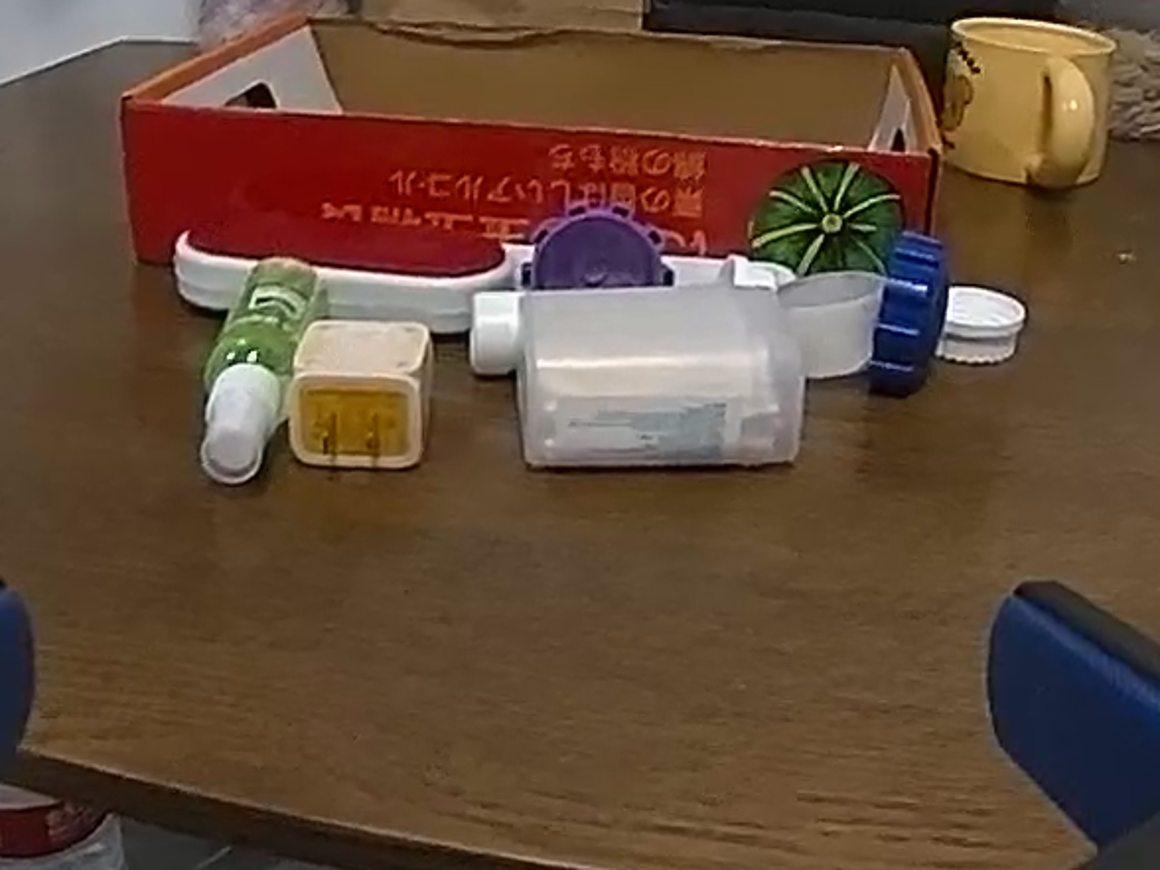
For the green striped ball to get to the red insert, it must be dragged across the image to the left.
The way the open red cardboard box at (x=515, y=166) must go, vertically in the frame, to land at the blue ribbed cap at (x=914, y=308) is down.
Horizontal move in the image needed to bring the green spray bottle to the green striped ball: right.
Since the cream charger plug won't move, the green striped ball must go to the left in the image to meet it.
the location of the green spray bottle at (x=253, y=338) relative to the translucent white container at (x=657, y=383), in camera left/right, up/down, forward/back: 13 centimetres to the left, 1 centimetre up and 3 centimetres forward
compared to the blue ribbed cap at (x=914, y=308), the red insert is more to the left in this shot.
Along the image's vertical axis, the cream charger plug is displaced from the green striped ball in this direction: down.
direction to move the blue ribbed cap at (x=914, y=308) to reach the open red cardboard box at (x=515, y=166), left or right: left
